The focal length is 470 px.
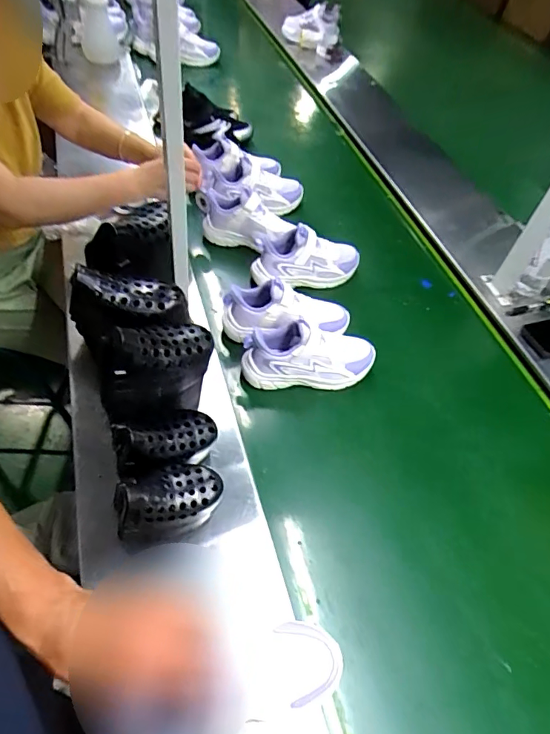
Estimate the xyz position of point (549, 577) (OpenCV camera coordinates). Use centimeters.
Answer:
(38.4, 29.5, 65.7)

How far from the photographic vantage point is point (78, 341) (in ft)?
2.569

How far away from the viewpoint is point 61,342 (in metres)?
1.083

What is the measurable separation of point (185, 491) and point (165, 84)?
441mm

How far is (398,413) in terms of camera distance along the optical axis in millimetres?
766

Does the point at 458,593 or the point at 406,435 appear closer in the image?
the point at 458,593

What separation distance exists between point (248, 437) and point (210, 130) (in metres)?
0.955

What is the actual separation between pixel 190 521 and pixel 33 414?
1192 millimetres

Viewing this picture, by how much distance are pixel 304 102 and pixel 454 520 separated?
1535mm

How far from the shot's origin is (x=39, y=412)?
154.2cm

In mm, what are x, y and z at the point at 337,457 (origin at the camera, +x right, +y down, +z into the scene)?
(96, 140, 724)

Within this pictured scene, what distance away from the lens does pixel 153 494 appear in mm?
535

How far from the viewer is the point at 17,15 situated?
643 mm

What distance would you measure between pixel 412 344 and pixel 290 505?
0.394 metres

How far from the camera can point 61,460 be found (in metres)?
1.448

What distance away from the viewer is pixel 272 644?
0.515 m

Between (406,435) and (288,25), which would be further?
(288,25)

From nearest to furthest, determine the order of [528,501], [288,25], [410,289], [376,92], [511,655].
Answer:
[511,655] < [528,501] < [410,289] < [376,92] < [288,25]

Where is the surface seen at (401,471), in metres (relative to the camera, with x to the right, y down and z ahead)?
(0.189, 0.155, 0.701)

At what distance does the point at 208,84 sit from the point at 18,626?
5.900ft

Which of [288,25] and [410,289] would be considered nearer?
[410,289]

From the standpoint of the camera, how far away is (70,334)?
2.569ft

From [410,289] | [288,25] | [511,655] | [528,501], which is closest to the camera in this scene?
[511,655]
